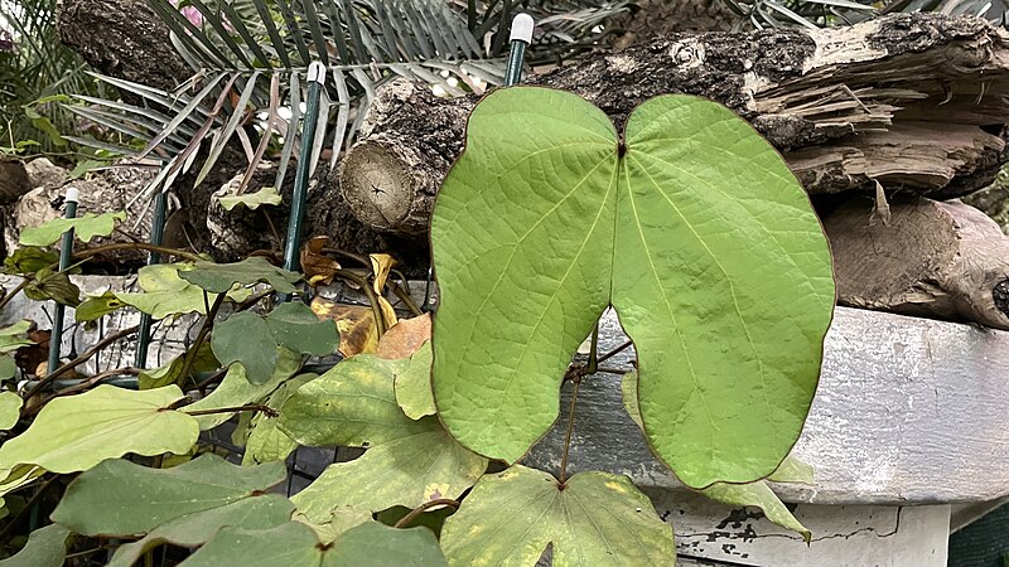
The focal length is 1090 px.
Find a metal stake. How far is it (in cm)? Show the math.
Position in the image: (304, 169)
Endpoints: (284, 300), (317, 61)
Span in pixels = √((317 - 284)² + (300 - 61)²) = 241 px
Actual span ≈ 17.0 cm
Depth = focal length × actual span / span in pixels = 1090 × 17.0 / 241 = 76.9 cm
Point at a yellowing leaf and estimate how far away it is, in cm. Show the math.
Position in the image: (349, 325)
Endpoints: (315, 297), (375, 348)
Span in pixels = √((375 - 315)² + (348 - 297)²) = 79 px
Actual span ≈ 5.3 cm
Depth = focal length × actual span / span in pixels = 1090 × 5.3 / 79 = 73.1 cm
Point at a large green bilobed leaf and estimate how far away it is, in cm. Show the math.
Position in the image: (636, 257)
Endpoints: (439, 197), (821, 355)
Span in pixels = √((821 - 439)² + (355 - 197)²) = 413 px
Actual span ≈ 20.8 cm
Depth = focal length × actual span / span in pixels = 1090 × 20.8 / 413 = 54.9 cm
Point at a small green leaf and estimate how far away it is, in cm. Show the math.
Position in the image: (158, 494)
Endpoints: (52, 514), (284, 474)
Span in pixels = √((284 - 52)² + (514 - 474)²) = 235 px
Actual span ≈ 12.3 cm
Depth = focal length × actual span / span in pixels = 1090 × 12.3 / 235 = 57.1 cm
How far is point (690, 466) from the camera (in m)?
0.53
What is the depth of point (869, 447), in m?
0.68
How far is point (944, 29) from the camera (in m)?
0.71
